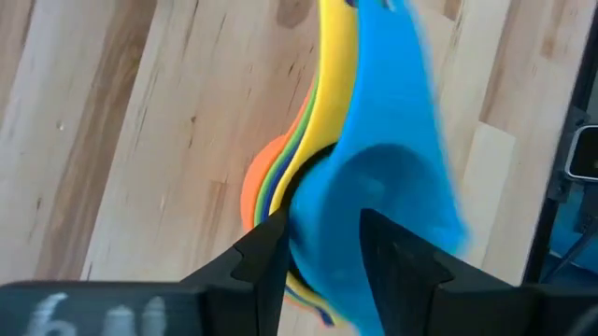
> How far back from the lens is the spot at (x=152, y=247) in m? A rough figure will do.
Roughly 0.16 m from the viewpoint.
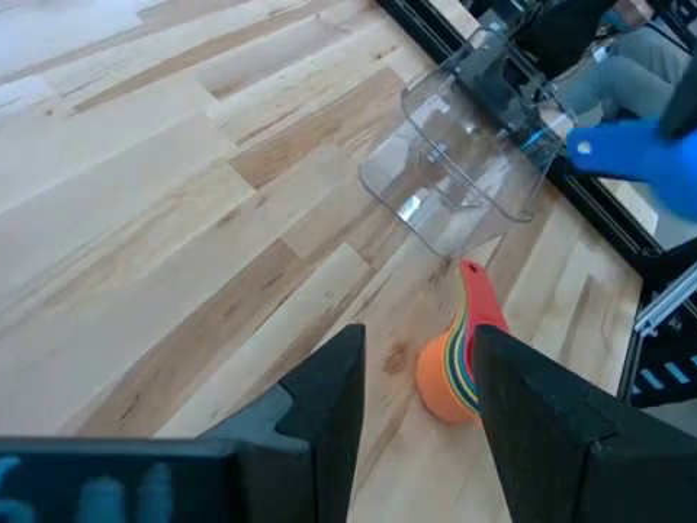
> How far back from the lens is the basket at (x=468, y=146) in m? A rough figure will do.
Roughly 0.62 m from the viewpoint.
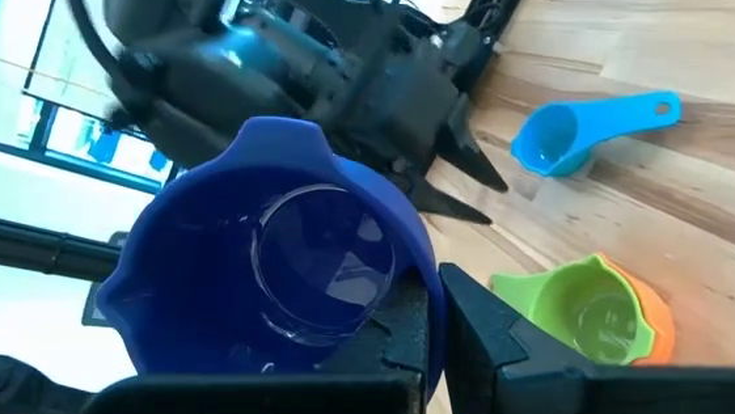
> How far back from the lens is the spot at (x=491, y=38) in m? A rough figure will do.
Roughly 0.51 m from the viewpoint.
